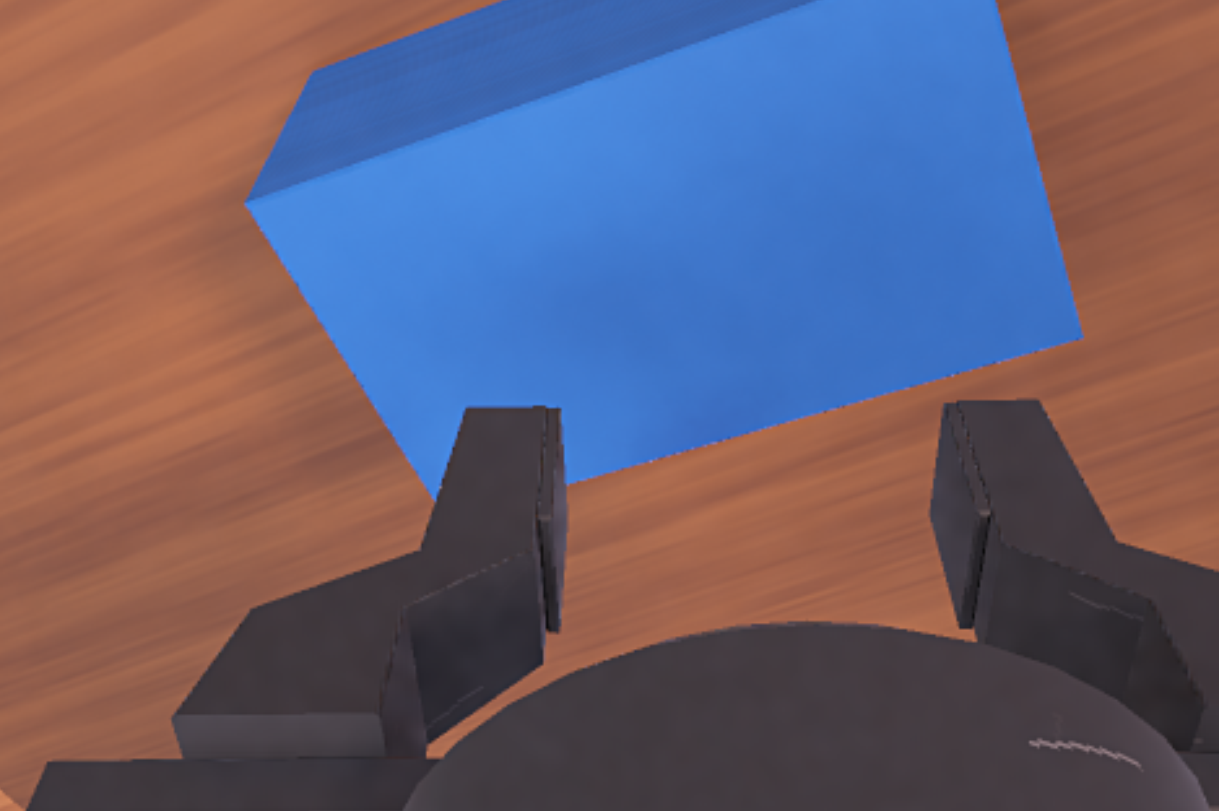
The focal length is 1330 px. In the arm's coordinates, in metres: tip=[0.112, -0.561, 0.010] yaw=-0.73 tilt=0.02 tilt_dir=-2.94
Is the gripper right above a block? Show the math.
Block: at (682, 185)
Spot straight below the gripper: (733, 257)
Offset right in the picture ≈ -0.007 m
Offset up in the picture ≈ 0.011 m
Picture right, in the arm's axes = (cos(yaw), sin(yaw)) = (cos(-0.73), sin(-0.73)) = (0.745, -0.667)
Picture up, in the arm's axes = (-sin(yaw), cos(yaw)) = (0.667, 0.745)
Move = offset right · picture right + offset up · picture up = -0.007 · (0.745, -0.667) + 0.011 · (0.667, 0.745) = (0.002, 0.013) m
Goal = tip + move = (0.112, -0.561) + (0.002, 0.013) = (0.114, -0.548) m
Length of the move = √(0.002² + 0.013²) = 0.013 m
Lined up (within 0.02 m)? 0.013 < 0.02, so yes
